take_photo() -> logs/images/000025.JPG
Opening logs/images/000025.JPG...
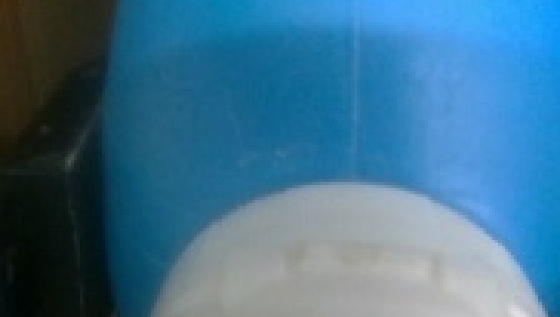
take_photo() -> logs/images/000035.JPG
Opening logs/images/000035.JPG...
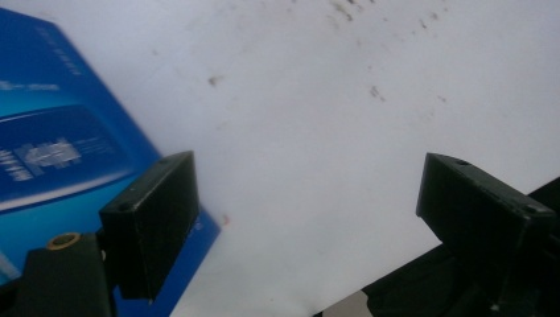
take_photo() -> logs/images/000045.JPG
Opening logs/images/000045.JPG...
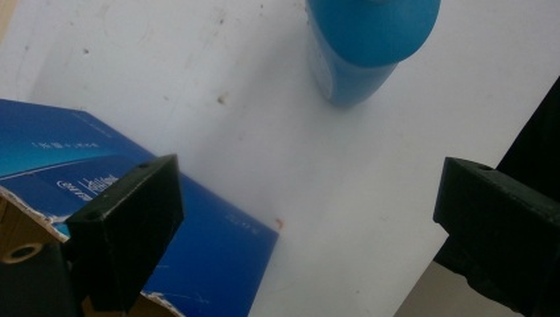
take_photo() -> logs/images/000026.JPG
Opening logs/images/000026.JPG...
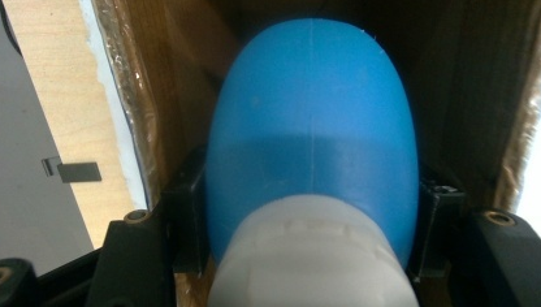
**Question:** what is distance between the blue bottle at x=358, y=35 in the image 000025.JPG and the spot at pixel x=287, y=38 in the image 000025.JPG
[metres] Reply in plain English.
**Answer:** Roughly 0.007 m.

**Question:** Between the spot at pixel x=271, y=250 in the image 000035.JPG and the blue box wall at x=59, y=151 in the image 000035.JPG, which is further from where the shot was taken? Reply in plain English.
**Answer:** The spot at pixel x=271, y=250 in the image 000035.JPG sits farther back.

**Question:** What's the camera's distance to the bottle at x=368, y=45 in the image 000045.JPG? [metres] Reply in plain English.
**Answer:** Maybe 0.116 m.

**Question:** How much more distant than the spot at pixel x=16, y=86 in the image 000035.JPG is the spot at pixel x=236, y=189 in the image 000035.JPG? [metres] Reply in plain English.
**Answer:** Looks like 0.105 m.

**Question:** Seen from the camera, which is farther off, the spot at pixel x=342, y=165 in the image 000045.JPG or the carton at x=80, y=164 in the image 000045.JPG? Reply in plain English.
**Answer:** The spot at pixel x=342, y=165 in the image 000045.JPG is the farther one.

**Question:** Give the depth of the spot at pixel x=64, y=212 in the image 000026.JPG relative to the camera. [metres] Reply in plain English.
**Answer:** I'd estimate 1.113 m.

